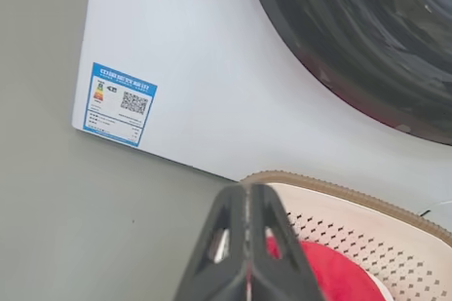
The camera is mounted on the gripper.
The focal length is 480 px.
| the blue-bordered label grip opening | 7.6 cm |
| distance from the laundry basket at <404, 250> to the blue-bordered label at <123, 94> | 38.0 cm |
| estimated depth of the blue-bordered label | 57.3 cm |
